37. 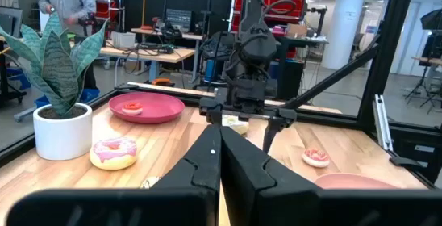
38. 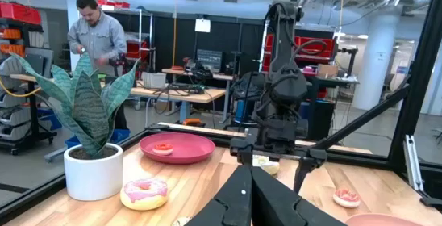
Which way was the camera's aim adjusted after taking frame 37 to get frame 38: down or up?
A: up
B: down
A
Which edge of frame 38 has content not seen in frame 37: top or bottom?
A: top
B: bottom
A
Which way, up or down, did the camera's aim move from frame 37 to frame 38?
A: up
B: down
A
